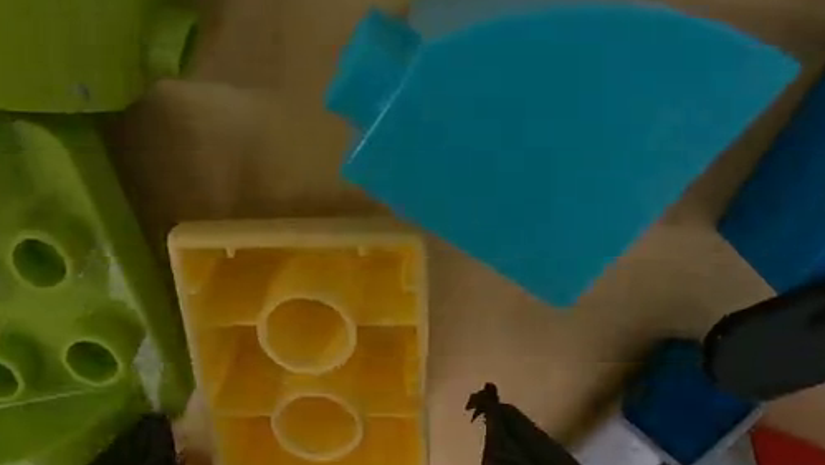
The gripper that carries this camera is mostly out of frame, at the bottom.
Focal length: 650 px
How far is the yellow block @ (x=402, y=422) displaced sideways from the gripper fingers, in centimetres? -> right by 1.1 centimeters
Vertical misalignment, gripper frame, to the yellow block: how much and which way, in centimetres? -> up by 0.3 centimeters
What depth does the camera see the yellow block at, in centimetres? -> 9.5 centimeters
